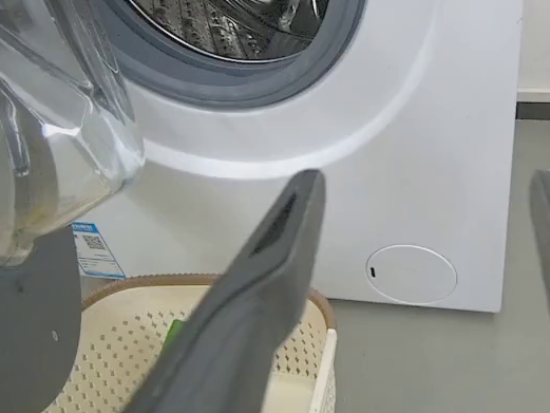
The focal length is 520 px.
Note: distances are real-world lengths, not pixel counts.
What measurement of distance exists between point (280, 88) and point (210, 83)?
8.1 centimetres

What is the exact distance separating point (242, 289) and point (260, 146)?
51.6 cm

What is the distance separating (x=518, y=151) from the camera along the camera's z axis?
900 millimetres

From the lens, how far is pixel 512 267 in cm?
71.0

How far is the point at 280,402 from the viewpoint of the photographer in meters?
0.643

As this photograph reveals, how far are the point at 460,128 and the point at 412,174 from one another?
0.260 feet

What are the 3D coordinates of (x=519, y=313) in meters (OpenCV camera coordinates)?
(0.323, 0.147, 0.657)

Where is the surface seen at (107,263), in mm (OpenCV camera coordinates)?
(-227, 76, 825)

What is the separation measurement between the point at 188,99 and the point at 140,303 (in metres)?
0.242

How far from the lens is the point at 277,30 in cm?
89.3

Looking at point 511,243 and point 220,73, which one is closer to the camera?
point 220,73

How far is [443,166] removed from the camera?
509 mm

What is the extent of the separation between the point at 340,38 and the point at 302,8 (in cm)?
42.4

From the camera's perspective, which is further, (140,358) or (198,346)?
(140,358)

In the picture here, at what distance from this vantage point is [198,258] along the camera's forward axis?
2.436ft

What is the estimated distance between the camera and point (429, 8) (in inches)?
16.65

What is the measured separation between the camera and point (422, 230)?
578 mm

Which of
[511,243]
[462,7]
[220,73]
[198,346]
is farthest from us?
[511,243]

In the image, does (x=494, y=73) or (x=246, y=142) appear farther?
(x=246, y=142)

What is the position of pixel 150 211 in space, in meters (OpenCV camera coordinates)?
(-0.148, 0.004, 0.710)

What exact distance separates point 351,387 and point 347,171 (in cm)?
27.3

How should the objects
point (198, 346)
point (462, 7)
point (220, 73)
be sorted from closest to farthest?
point (198, 346) < point (462, 7) < point (220, 73)

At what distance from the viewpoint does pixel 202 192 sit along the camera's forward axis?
656mm
